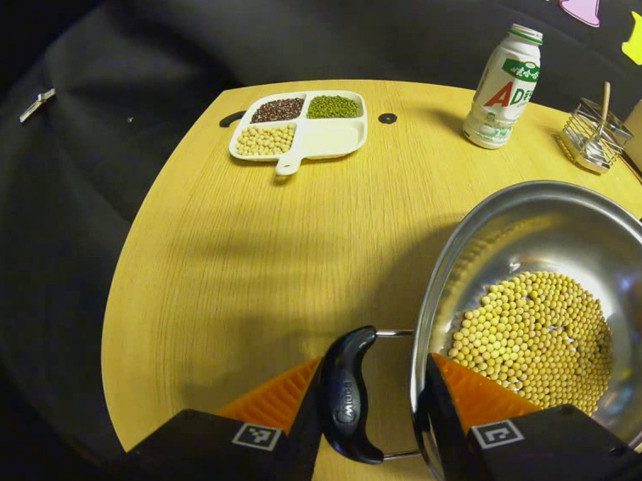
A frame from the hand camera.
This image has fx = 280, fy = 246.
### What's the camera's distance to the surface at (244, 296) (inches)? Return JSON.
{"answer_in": 8.2}

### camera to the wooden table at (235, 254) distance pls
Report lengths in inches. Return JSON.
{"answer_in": 9.1}

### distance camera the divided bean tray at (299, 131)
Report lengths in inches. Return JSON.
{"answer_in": 11.3}

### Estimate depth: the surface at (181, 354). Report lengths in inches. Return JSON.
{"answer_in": 7.2}

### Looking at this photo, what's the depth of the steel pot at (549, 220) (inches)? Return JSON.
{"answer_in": 6.1}

